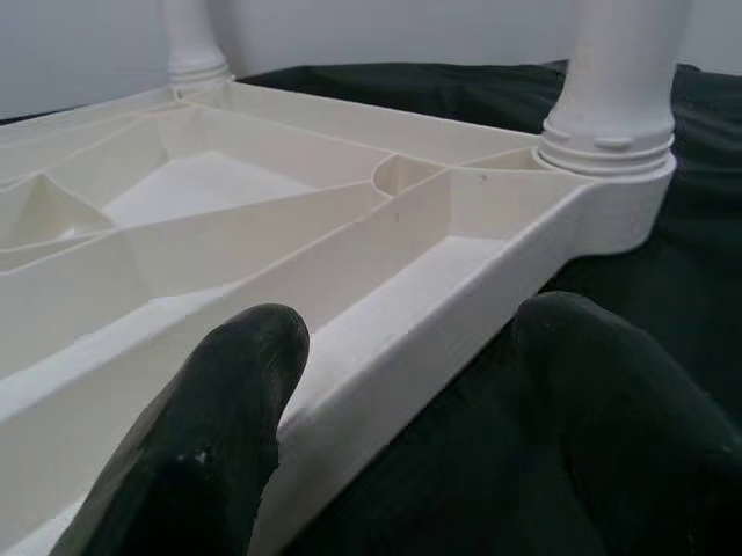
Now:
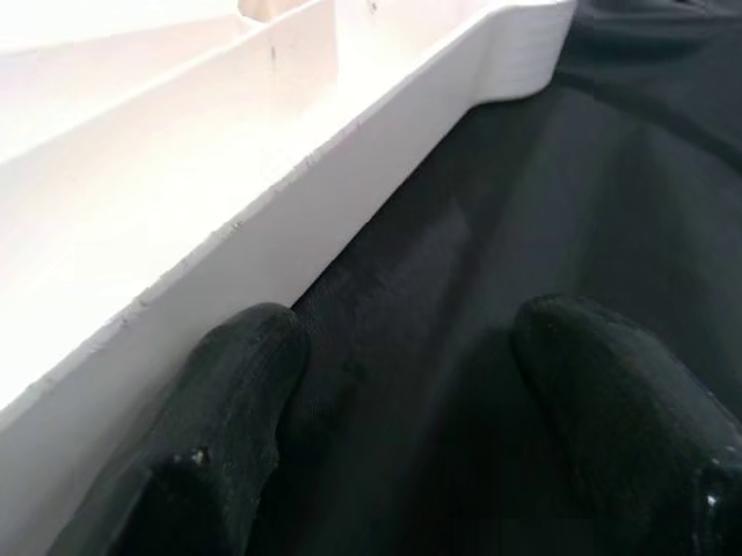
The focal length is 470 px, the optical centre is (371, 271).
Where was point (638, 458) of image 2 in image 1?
on the gripper
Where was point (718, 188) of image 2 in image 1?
out of view
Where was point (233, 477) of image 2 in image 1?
on the gripper
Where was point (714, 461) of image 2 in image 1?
on the gripper
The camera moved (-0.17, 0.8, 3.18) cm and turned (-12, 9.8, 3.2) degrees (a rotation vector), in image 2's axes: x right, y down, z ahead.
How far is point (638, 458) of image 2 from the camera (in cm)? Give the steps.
Same point in image 1: it moves with the camera, so can't triangulate
Depth: about 6.0 cm
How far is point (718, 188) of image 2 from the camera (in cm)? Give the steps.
Same point in image 1: out of view, so can't triangulate
Depth: about 15.8 cm
